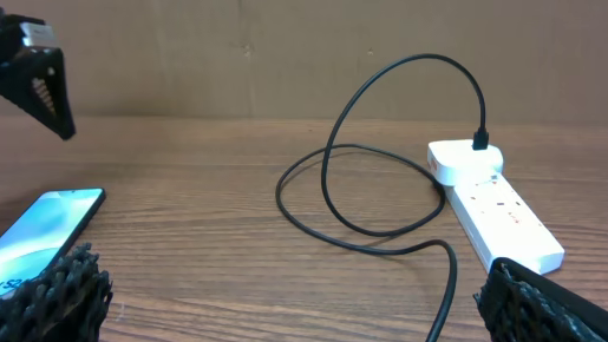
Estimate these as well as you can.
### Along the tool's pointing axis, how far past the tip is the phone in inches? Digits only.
9.0

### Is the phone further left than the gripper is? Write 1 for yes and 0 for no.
1

